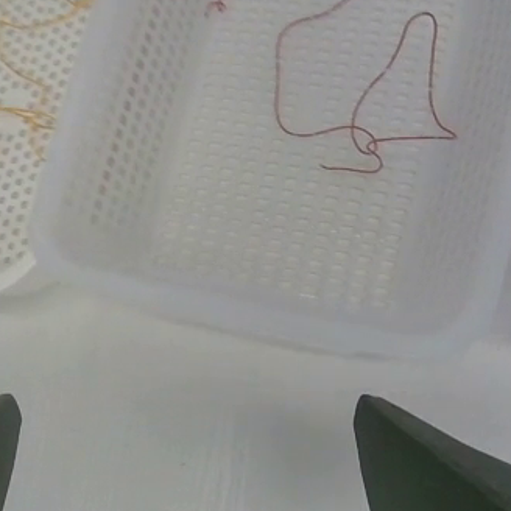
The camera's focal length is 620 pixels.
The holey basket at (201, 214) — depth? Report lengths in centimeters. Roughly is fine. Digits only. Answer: 46
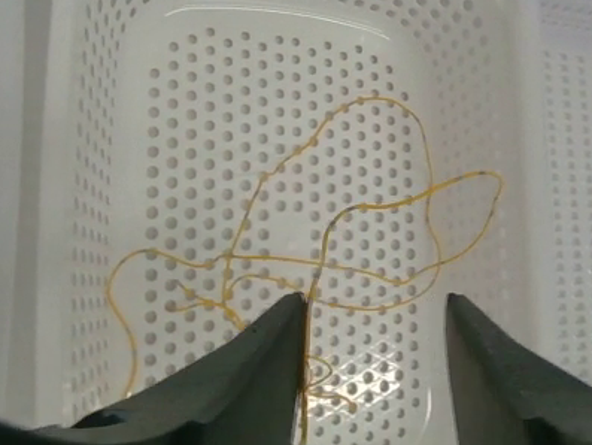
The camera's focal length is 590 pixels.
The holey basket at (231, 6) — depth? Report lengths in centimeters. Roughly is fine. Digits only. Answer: 36
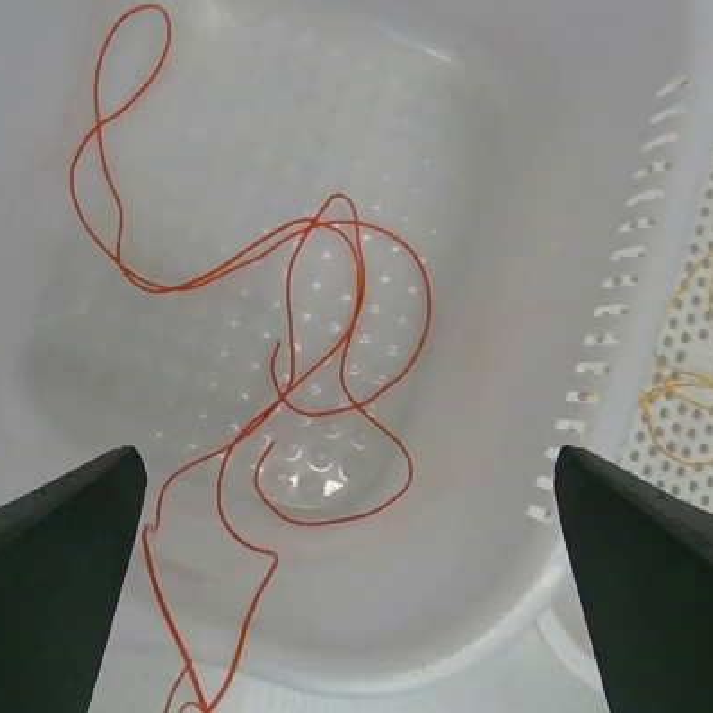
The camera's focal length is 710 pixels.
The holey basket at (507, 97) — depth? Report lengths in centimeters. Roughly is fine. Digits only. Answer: 40
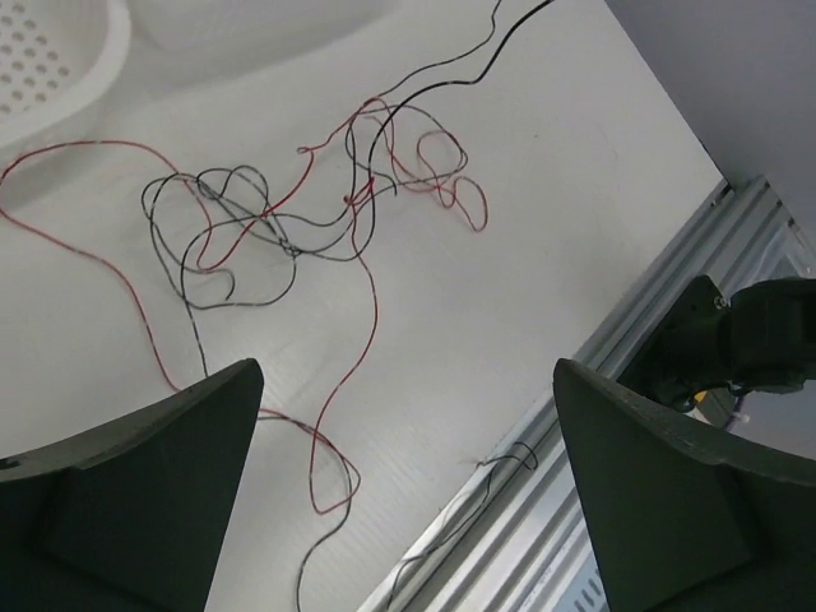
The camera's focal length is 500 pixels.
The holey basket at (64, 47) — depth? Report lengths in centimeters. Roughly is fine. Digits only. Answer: 33
